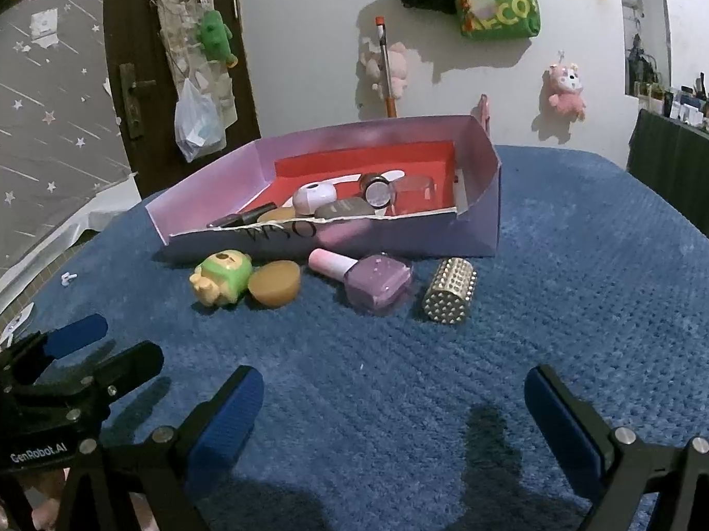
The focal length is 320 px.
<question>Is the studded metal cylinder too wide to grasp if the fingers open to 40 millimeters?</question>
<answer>no</answer>
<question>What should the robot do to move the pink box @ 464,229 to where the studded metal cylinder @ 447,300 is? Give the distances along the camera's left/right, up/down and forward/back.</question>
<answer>left 19 millimeters, down 43 millimeters, back 39 millimeters</answer>
